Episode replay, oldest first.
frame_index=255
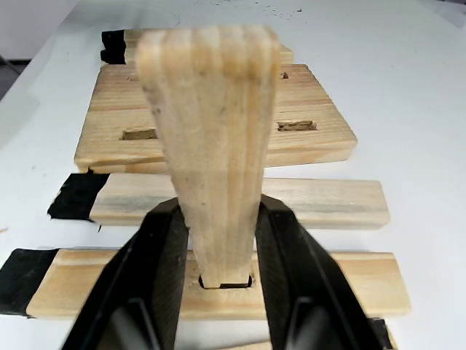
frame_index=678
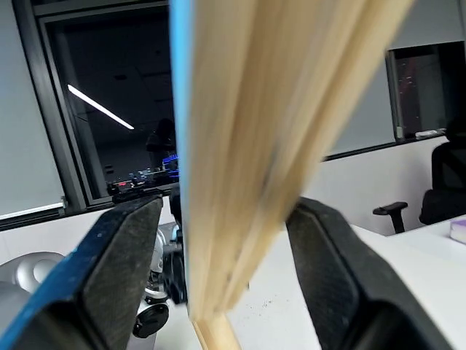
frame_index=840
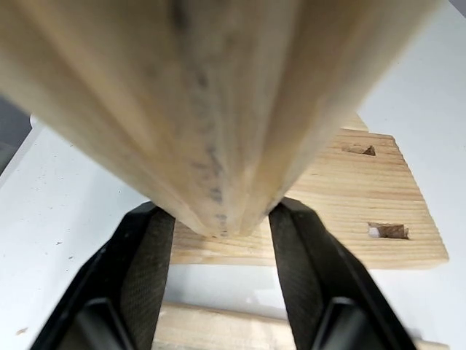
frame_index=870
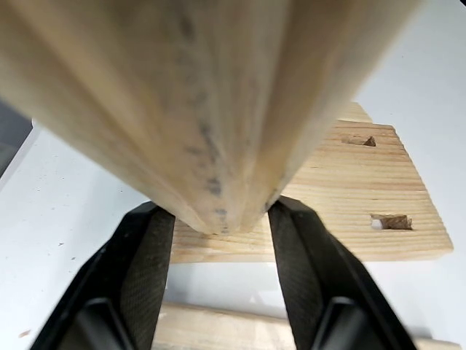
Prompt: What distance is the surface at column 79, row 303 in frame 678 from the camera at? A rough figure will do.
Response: approximately 5 centimetres

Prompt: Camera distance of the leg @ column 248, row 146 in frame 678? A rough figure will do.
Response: approximately 7 centimetres

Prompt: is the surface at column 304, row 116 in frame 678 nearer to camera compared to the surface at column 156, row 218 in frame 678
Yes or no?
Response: yes

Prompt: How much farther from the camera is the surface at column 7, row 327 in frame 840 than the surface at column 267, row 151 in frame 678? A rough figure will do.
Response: 6 centimetres

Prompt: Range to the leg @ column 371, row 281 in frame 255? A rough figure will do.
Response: approximately 13 centimetres

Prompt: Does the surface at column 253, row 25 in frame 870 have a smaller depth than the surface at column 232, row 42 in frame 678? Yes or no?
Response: yes

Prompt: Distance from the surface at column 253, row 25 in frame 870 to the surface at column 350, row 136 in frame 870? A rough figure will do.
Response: approximately 18 centimetres

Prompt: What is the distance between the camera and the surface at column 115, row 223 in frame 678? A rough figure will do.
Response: approximately 7 centimetres

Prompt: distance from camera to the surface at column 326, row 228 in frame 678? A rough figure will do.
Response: approximately 7 centimetres

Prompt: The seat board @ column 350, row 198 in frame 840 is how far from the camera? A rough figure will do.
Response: approximately 16 centimetres

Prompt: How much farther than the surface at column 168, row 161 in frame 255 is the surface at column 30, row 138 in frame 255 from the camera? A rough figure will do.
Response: approximately 14 centimetres

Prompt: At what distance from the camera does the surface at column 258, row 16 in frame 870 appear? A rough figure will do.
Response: approximately 3 centimetres

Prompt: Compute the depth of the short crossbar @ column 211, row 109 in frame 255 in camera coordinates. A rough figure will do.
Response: approximately 5 centimetres

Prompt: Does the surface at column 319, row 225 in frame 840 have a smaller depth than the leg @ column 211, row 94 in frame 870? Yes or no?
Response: no

